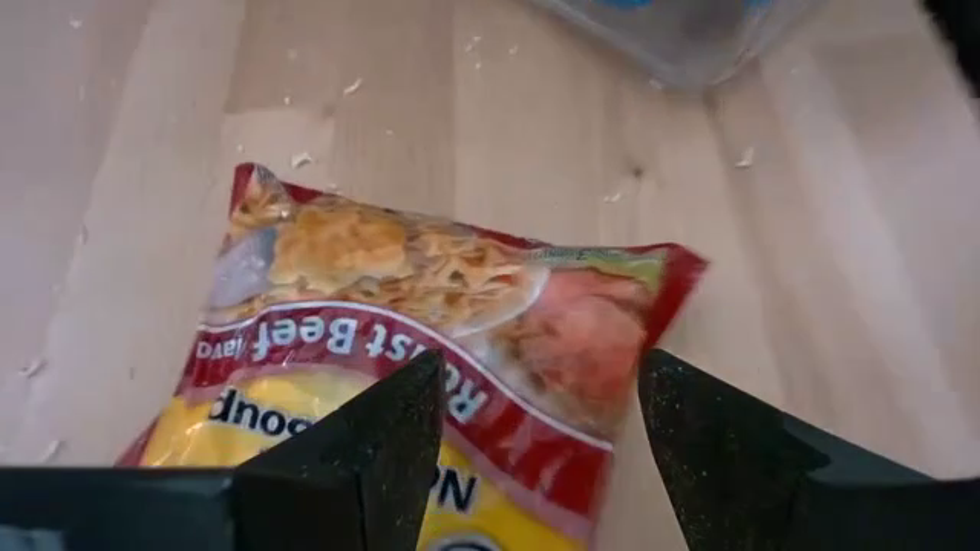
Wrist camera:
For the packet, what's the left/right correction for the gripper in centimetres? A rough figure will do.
left: 5

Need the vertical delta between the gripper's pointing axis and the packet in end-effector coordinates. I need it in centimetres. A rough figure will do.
up: 1

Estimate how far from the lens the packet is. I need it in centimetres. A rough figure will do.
13

